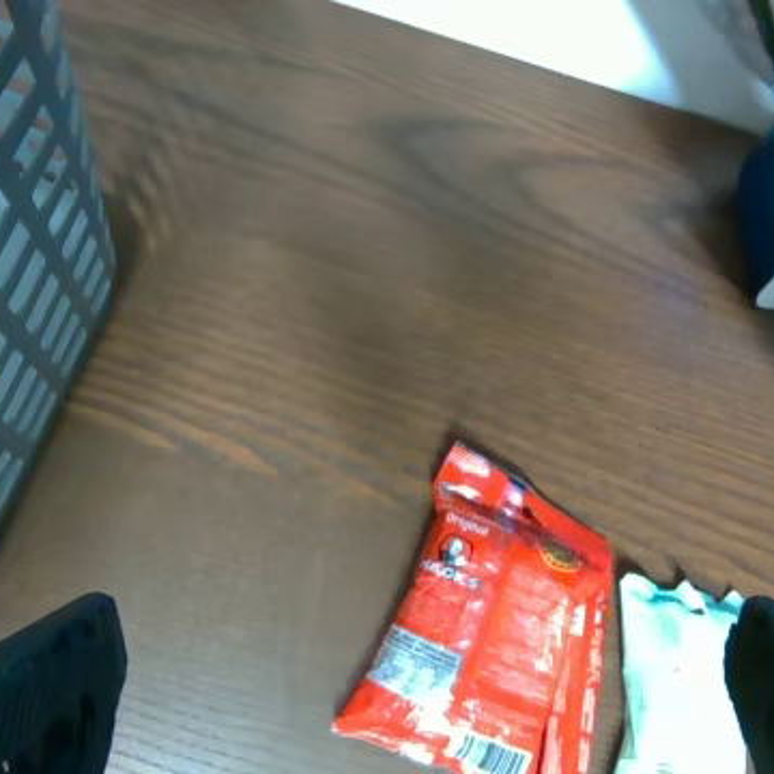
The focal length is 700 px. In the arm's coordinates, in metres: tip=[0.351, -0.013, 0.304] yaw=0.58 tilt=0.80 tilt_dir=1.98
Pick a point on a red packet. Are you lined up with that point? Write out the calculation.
Red packet: at (480, 689)
Spot straight below the gripper: (315, 628)
Error right in the image ≈ 0.085 m
Error up in the image ≈ -0.028 m
Image right, in the arm's axes = (cos(yaw), sin(yaw)) = (cos(0.58), sin(0.58)) = (0.836, 0.548)
Image up, in the arm's axes = (-sin(yaw), cos(yaw)) = (-0.548, 0.836)
Move = error right · image right + error up · image up = 0.085 · (0.836, 0.548) + (-0.028) · (-0.548, 0.836) = (0.086, 0.023) m
Goal = tip + move = (0.351, -0.013) + (0.086, 0.023) = (0.437, 0.010) m
Length of the move = √(0.086² + 0.023²) = 0.089 m
Lined up (within 0.02 m)? 0.089 ≥ 0.02, so no
